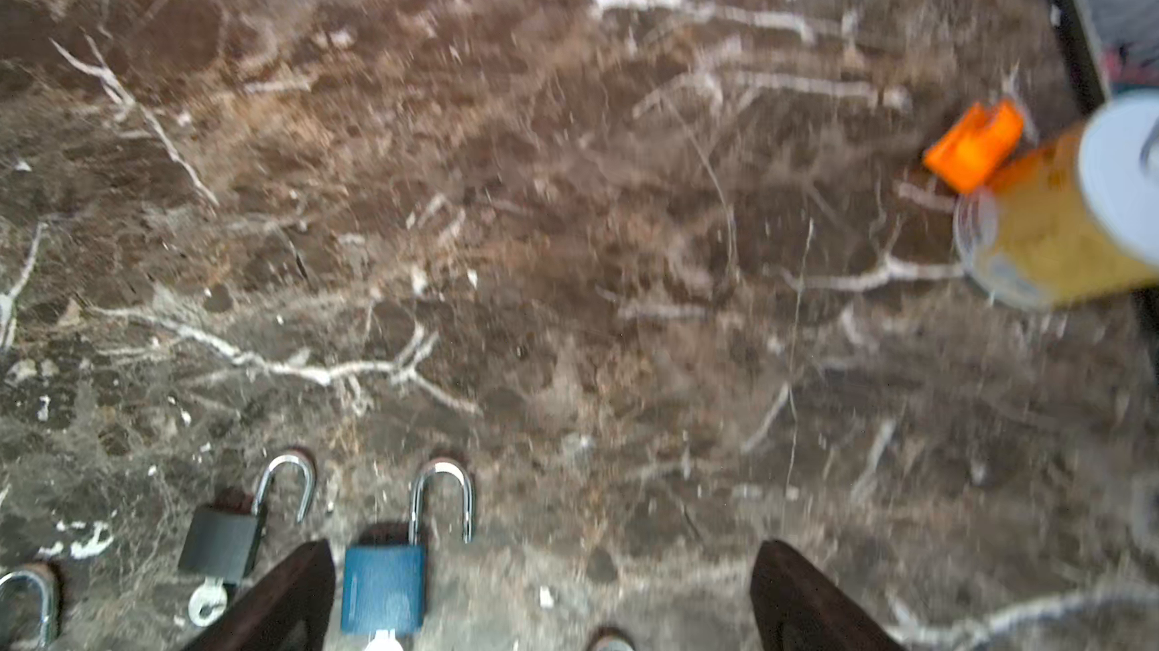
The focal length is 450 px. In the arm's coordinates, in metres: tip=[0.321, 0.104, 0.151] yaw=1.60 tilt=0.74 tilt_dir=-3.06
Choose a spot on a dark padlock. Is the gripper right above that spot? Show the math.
Dark padlock: at (220, 548)
Going straight down, the gripper lands at: (548, 494)
Offset right in the image ≈ -0.159 m
Offset up in the image ≈ -0.021 m
Image right, in the arm's axes = (cos(yaw), sin(yaw)) = (cos(1.60), sin(1.60)) = (-0.029, 1.000)
Image up, in the arm's axes = (-sin(yaw), cos(yaw)) = (-1.000, -0.029)
Move = offset right · image right + offset up · image up = -0.159 · (-0.029, 1.000) + (-0.021) · (-1.000, -0.029) = (0.026, -0.158) m
Target = tip + move = (0.321, 0.104) + (0.026, -0.158) = (0.347, -0.054) m
Distance to move = √(0.026² + (-0.158)²) = 0.160 m
Lined up (within 0.02 m)? 0.160 ≥ 0.02, so no
